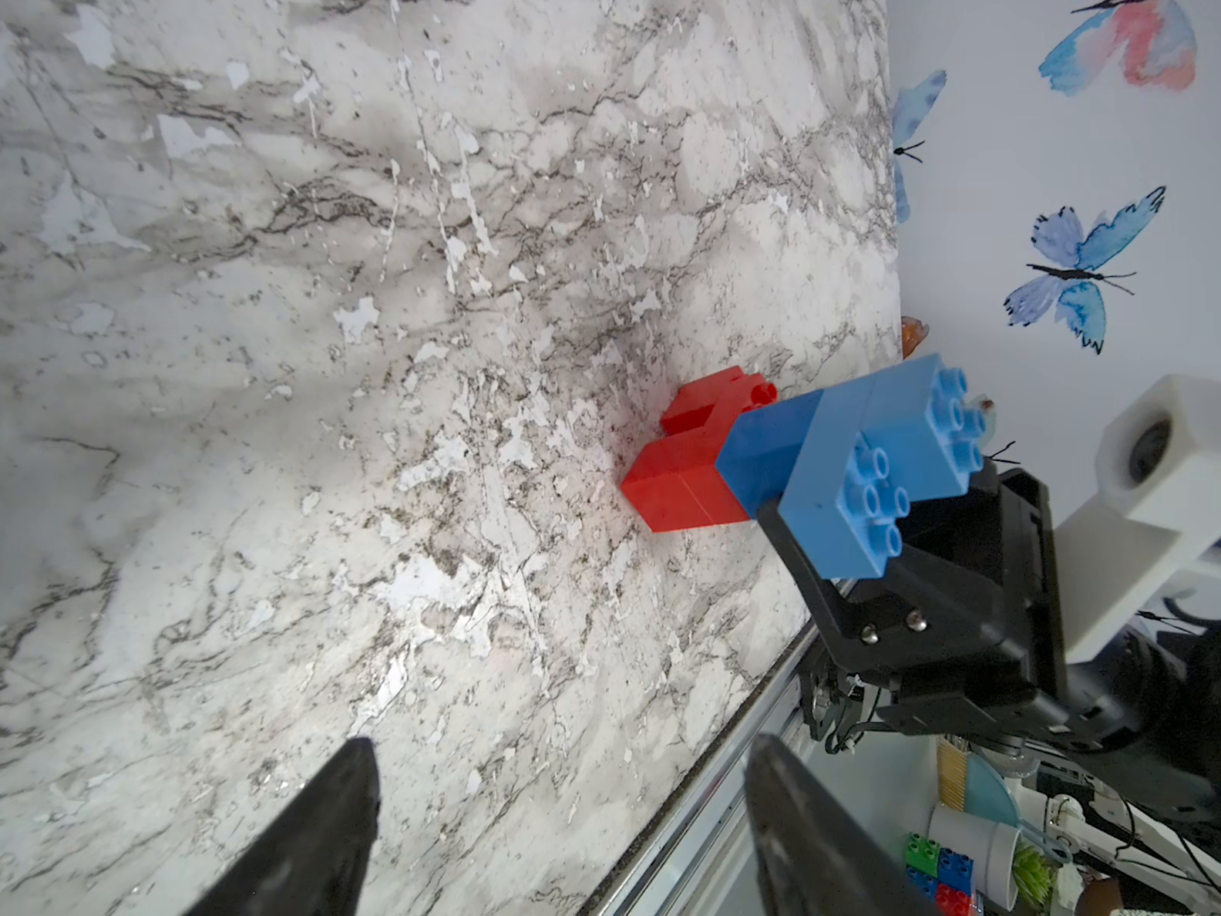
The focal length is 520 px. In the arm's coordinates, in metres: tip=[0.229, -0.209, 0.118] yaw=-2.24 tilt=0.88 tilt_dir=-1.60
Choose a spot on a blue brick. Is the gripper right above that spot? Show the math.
Blue brick: pixel (919, 422)
Where the gripper would land: (331, 629)
Error right in the image ≈ 0.115 m
Error up in the image ≈ 0.061 m
Image right, in the arm's axes = (cos(yaw), sin(yaw)) = (cos(-2.24), sin(-2.24)) = (-0.620, -0.784)
Image up, in the arm's axes = (-sin(yaw), cos(yaw)) = (0.784, -0.620)
Move = error right · image right + error up · image up = 0.115 · (-0.620, -0.784) + 0.061 · (0.784, -0.620) = (-0.023, -0.128) m
New position = tip + move = (0.229, -0.209) + (-0.023, -0.128) = (0.206, -0.337) m
Distance to move = √((-0.023)² + (-0.128)²) = 0.130 m
Lined up (within 0.02 m)? 0.130 ≥ 0.02, so no
